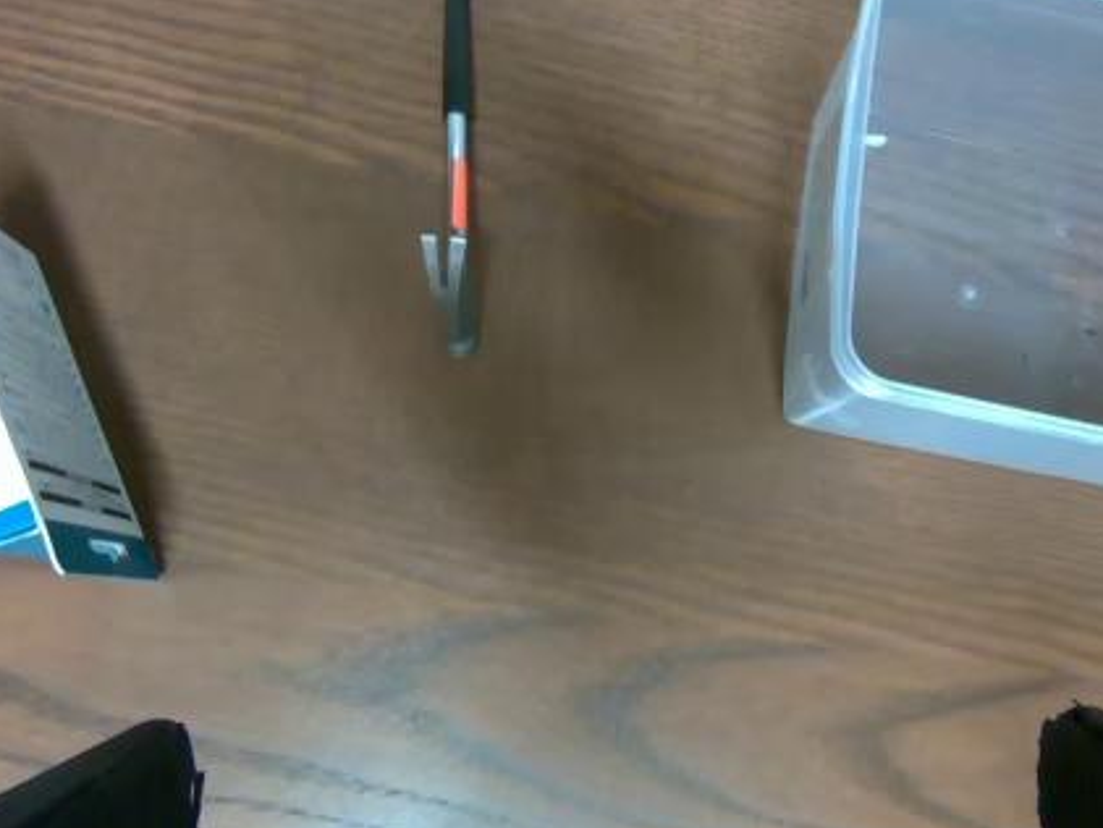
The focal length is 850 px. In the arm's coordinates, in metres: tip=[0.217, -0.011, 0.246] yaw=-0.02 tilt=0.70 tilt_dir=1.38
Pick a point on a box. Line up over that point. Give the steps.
Box: at (14, 425)
Going straight down, the gripper lands at: (526, 674)
Error right in the image: about -0.170 m
Error up in the image: about 0.078 m
Image right, in the arm's axes = (cos(yaw), sin(yaw)) = (cos(-0.02), sin(-0.02)) = (1.000, -0.020)
Image up, in the arm's axes = (-sin(yaw), cos(yaw)) = (0.020, 1.000)
Move = error right * image right + error up * image up = -0.170 * (1.000, -0.020) + 0.078 * (0.020, 1.000) = (-0.168, 0.081) m
Goal = tip + move = (0.217, -0.011) + (-0.168, 0.081) = (0.049, 0.070) m
Length of the move = sqrt((-0.168)^2 + 0.081^2) = 0.187 m
Lined up before moving (within 0.02 m)? 0.187 >= 0.02, so no
